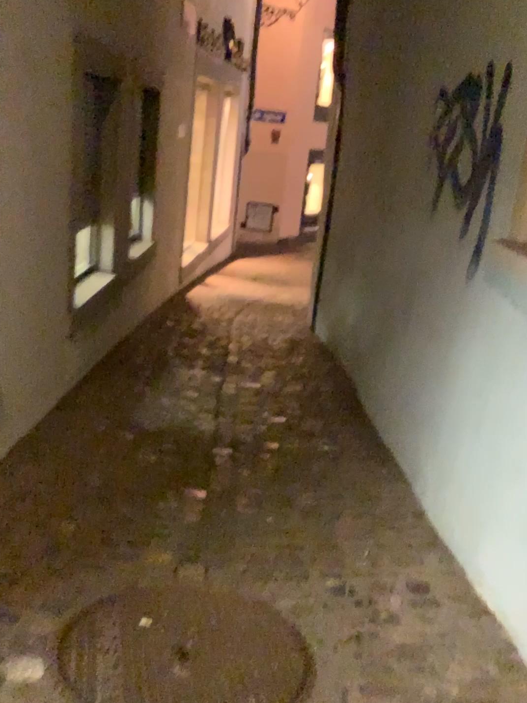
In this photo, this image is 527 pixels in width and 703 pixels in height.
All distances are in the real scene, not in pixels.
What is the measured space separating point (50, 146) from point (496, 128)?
6.20 feet

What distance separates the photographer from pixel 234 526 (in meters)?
2.98

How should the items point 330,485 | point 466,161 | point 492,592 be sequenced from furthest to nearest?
point 330,485 > point 466,161 > point 492,592

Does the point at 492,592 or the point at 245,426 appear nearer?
the point at 492,592

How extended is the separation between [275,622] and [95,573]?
61 cm

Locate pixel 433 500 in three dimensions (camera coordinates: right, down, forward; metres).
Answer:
(0.67, 0.59, 3.10)

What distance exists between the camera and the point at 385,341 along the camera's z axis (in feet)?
13.7

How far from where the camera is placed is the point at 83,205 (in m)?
4.48

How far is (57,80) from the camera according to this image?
3422 millimetres

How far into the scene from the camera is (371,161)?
192 inches

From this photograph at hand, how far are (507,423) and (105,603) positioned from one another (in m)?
1.36

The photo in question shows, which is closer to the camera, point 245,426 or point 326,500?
point 326,500

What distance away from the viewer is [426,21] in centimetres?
393

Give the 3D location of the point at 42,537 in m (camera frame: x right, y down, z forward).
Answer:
(-0.75, 0.64, 2.69)

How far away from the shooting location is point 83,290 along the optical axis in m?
4.52

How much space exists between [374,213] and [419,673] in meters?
3.11

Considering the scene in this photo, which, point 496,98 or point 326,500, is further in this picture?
point 326,500

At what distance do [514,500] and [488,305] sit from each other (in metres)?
0.71

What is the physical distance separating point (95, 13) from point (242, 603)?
9.84 ft

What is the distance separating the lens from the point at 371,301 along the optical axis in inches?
183

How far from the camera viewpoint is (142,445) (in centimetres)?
367

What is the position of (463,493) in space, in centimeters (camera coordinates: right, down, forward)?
(71, 50, 279)

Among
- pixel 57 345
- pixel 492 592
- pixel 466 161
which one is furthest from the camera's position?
pixel 57 345
